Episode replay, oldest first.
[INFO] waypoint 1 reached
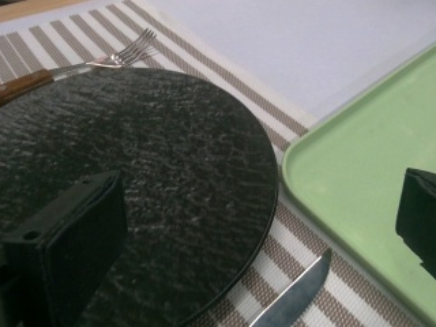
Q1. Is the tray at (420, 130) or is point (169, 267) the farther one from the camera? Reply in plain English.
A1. I think the tray at (420, 130).

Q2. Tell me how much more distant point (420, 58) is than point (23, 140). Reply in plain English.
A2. By about 3.6 in.

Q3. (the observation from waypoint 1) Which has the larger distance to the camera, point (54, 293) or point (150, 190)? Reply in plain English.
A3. It's point (150, 190).

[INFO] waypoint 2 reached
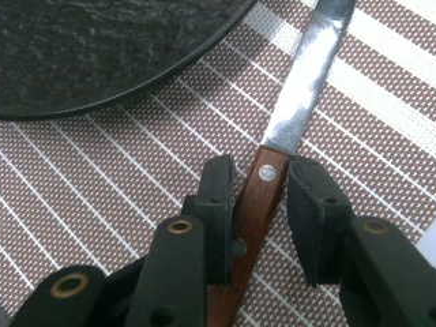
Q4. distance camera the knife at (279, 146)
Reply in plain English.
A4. Its depth is about 3.9 in.

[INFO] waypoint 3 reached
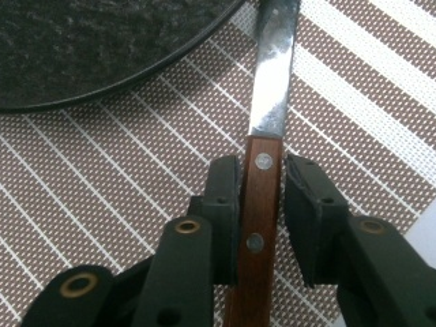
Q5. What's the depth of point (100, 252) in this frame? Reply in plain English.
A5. Looks like 4.6 in.

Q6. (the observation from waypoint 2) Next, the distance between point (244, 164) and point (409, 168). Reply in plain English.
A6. About 2.5 in, straight-line.

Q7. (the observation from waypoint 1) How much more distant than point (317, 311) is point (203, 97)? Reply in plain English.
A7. My estimate is 3.1 in.

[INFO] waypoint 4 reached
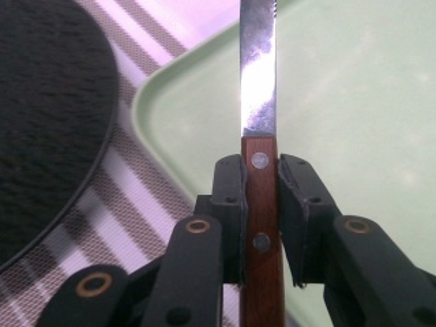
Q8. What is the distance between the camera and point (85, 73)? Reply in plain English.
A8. That's 6.8 in.

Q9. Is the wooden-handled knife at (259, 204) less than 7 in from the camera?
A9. yes

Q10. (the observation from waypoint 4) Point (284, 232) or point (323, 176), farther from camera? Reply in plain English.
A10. Point (323, 176) is the more distant one.

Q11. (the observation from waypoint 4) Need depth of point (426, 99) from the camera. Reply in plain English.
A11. It's roughly 7.5 in from the lens.

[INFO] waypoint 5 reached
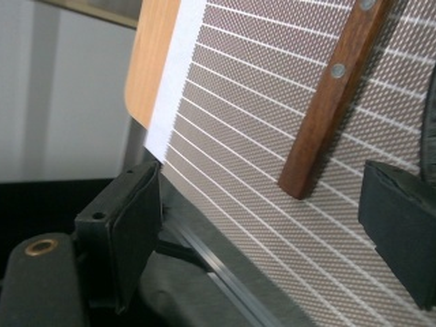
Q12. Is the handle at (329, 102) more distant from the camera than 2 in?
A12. yes

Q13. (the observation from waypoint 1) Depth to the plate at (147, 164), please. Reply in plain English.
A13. 8.2 in, roughly.

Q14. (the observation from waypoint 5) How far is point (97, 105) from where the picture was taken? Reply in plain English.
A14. That's 46.5 in.

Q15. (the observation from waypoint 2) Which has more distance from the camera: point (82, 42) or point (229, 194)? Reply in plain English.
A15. Point (82, 42), by depth.

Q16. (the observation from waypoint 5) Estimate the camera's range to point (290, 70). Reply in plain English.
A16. About 6.0 in from the camera.

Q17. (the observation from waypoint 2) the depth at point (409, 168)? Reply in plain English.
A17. It's roughly 4.2 in from the lens.

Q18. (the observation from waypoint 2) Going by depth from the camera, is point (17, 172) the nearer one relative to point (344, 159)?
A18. no

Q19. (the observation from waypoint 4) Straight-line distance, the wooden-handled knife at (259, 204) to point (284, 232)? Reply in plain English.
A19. It comes to 0.4 in.

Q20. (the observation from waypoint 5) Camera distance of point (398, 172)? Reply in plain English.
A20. Its depth is about 3.4 in.

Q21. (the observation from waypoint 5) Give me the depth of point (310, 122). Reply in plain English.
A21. Approximately 5.2 in.

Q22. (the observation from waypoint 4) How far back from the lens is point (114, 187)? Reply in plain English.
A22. 6.6 in.

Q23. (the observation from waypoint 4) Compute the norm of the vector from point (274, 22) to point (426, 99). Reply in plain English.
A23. About 5.8 in apart.

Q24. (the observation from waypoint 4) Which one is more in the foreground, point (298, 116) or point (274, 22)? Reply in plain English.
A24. It's point (274, 22).

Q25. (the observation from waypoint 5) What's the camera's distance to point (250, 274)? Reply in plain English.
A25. Close to 7.0 in.

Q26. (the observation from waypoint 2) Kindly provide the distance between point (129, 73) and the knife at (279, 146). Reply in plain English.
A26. ~2.4 in

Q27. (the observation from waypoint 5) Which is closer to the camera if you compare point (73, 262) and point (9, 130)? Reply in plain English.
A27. Point (73, 262), I think.

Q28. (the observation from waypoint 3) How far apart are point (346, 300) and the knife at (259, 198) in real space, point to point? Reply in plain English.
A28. Looks like 1.4 in.

